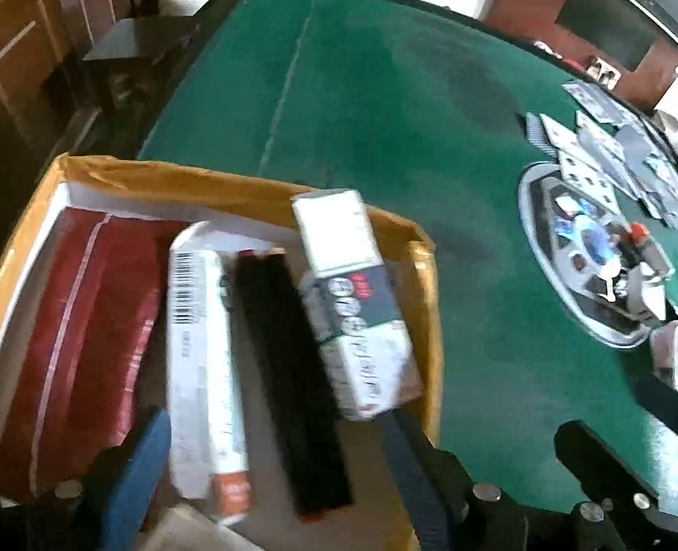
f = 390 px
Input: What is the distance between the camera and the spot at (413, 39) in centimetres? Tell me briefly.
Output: 44.9 centimetres from the camera.
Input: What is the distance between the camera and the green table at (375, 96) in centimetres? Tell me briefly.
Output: 35.7 centimetres from the camera.
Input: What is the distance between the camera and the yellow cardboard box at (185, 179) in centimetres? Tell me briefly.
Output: 20.0 centimetres from the camera.
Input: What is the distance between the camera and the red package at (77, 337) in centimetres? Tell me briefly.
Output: 15.7 centimetres from the camera.
